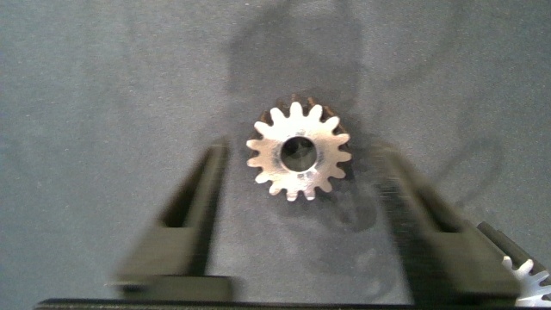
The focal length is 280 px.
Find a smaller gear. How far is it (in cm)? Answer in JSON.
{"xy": [300, 158], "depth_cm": 12.4}
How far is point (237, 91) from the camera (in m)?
0.13
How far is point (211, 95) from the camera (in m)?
0.13
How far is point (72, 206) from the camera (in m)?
0.16
